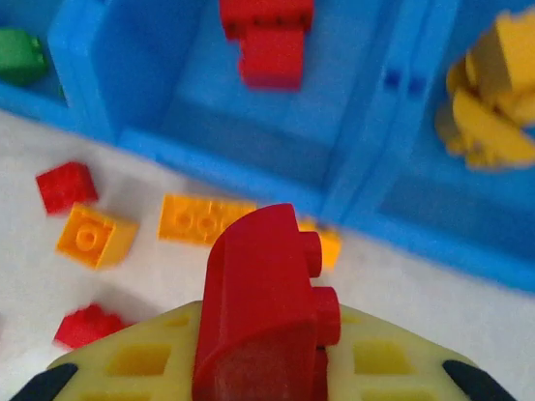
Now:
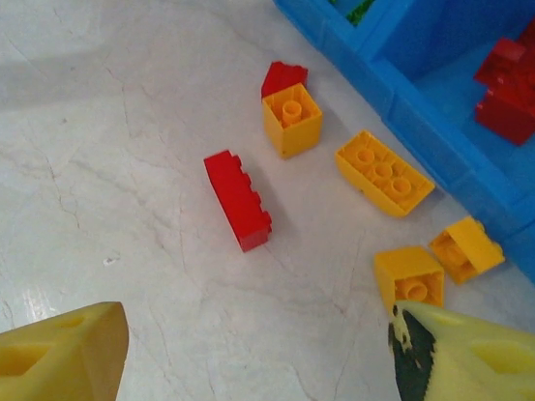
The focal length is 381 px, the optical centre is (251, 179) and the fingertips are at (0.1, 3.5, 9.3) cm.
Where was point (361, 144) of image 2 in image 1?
[173, 206]
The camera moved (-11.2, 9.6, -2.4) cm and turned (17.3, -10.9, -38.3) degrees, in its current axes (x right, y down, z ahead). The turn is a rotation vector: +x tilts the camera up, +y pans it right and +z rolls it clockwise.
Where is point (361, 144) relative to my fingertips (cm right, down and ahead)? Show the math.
Match in image 1: (173, 206)
Lens distortion: small
With the camera's turn undone = (173, 206) rotated by (-17.3, 10.9, 38.3) degrees = (202, 284)
Disparity in x = 202 - 361 = -159 px
Pixels from centre = 202 - 251 = -49 px
Depth = (focal length * move right - pixels from centre * move ahead) / disparity = (381 * (-11.2) - (-49) * (-2.4)) / (-159) = (-4267.2 - 117.6) / (-159) = -4384.8 / (-159) = 27.6 cm
Right of the camera = (x - centre x) * depth / focal length = (361 - 251) * 27.6 / 381 = 8.0 cm
Down from the camera = (y - centre y) * depth / focal length = (144 - 179) * 27.6 / 381 = -2.5 cm
From the fingertips = (right, down, depth) - fingertips = (8.0, -2.5, 27.6) - (0.1, 3.5, 9.3) = (7.9, -6.0, 18.3) cm
Would closing now pinch that exact spot? no
